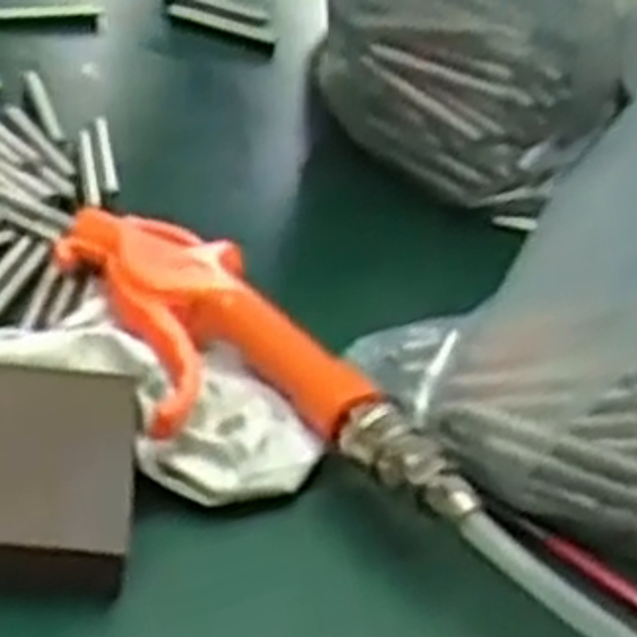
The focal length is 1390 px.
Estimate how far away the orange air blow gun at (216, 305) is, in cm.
47.0
